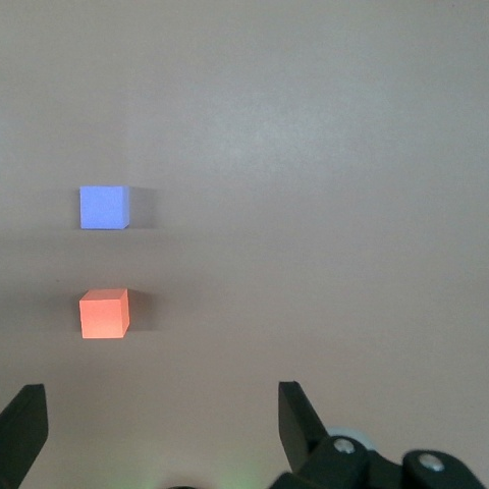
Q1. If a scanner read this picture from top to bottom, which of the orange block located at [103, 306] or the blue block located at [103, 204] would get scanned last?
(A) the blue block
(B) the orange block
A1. (B)

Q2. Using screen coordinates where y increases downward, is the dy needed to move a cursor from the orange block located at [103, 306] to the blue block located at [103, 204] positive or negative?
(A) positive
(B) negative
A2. (B)

